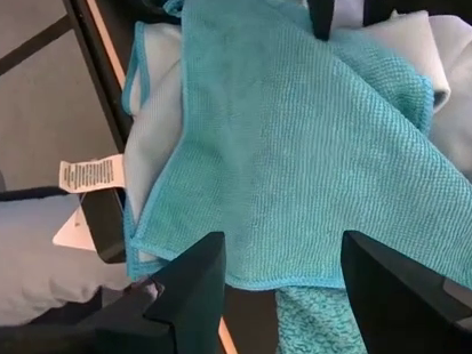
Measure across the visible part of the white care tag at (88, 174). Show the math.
Actual size ~ 3.2 cm
Edges: (60, 178), (122, 170)
Size in the image = sqrt((122 - 60)**2 + (178 - 170)**2) = 63 px
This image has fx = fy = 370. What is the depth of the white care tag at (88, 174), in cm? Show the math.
Distance = focal length * actual size / size in the image = 370 * 3.2 / 63 = 18.8 cm
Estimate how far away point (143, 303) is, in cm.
6.4
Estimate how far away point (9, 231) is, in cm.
51.9
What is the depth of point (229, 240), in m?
0.197
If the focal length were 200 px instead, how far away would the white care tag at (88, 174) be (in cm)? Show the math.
Distance = focal length * actual size / size in the image = 200 * 3.2 / 63 = 10.2 cm
